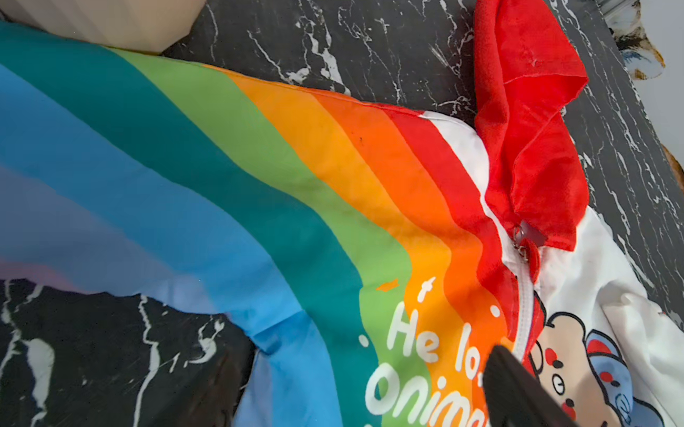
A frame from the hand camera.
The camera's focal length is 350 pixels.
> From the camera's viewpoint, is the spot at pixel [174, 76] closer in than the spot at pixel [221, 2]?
yes
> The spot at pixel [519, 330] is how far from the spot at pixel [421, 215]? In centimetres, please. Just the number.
11.0
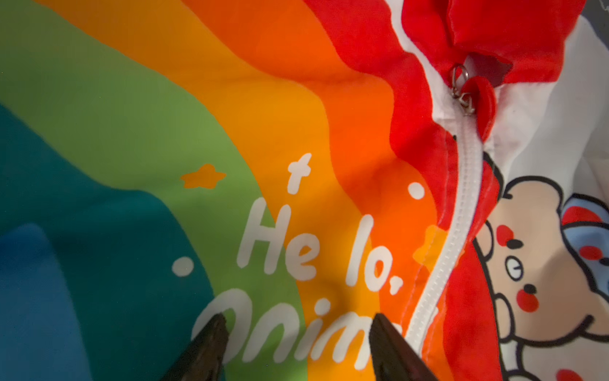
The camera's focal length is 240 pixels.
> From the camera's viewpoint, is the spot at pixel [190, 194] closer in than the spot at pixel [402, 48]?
yes
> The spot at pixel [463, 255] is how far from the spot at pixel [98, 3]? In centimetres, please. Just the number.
20.0
